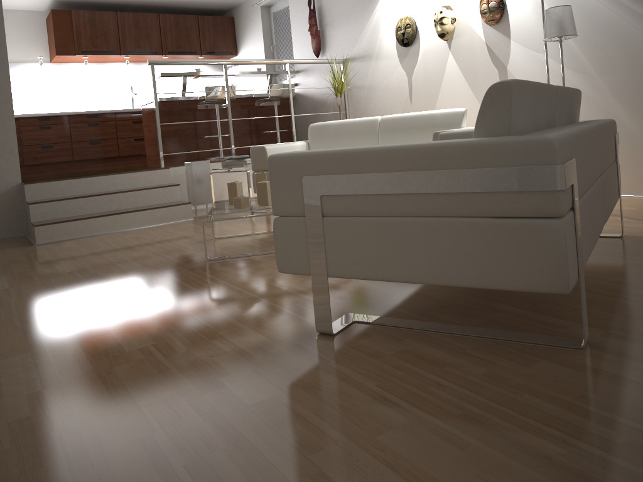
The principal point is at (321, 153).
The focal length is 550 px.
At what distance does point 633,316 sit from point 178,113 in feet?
19.2

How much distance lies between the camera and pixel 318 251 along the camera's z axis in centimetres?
171

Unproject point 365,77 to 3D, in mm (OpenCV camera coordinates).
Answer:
(496, -859, 6246)

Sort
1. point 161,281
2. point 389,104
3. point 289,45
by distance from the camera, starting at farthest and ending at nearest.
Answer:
point 289,45 > point 389,104 > point 161,281

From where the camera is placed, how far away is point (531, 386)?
1.28m

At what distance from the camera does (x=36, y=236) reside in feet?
13.4

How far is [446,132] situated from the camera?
123 inches

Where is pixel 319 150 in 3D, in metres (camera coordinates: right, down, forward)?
(0.00, -0.01, 1.71)

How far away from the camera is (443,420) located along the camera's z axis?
1.17m

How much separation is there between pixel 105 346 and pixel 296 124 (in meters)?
5.94

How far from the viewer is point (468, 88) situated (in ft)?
16.4

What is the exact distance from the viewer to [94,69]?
841 cm

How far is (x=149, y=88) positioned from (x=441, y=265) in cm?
809

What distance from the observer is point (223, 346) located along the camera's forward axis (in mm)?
1710

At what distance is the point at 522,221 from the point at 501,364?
37 centimetres

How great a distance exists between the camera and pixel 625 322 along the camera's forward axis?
63.2 inches

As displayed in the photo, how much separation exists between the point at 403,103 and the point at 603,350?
443 cm

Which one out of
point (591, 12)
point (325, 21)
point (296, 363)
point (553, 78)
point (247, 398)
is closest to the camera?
point (247, 398)

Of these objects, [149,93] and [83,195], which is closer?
[83,195]

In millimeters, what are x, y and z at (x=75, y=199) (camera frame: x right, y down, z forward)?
(-1992, 375, 4456)

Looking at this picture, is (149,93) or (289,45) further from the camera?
(149,93)

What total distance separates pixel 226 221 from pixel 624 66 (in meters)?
3.15

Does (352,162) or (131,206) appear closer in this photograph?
(352,162)
